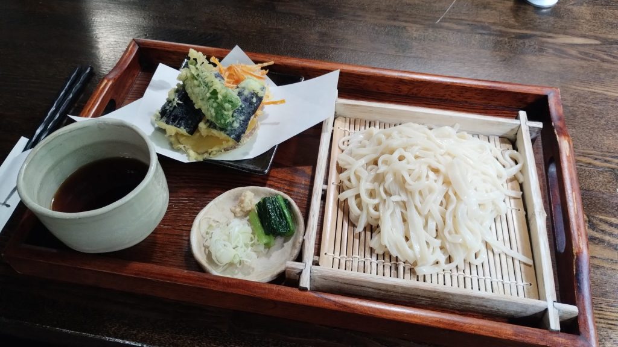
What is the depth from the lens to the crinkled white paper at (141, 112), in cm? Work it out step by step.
Edge pixels: (130, 122), (338, 71)
Physical span across the line of sight ≈ 21.1 cm
Span in the image = √((338 - 130)² + (122 - 71)²) = 214 px
Focal length ≈ 430 px
Distance from the camera = focal length · physical span / span in the image = 430 · 21.1 / 214 = 42.4 cm
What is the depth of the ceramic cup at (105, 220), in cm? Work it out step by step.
Edge pixels: (17, 185), (168, 185)
Physical span across the line of sight ≈ 10.7 cm
Span in the image = 168 - 17 = 151 px
Distance from the camera = focal length · physical span / span in the image = 430 · 10.7 / 151 = 30.5 cm
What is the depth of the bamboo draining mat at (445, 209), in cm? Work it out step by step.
Edge pixels: (324, 210), (544, 210)
Physical span across the line of sight ≈ 17.6 cm
Span in the image = 544 - 324 = 220 px
Distance from the camera = focal length · physical span / span in the image = 430 · 17.6 / 220 = 34.4 cm
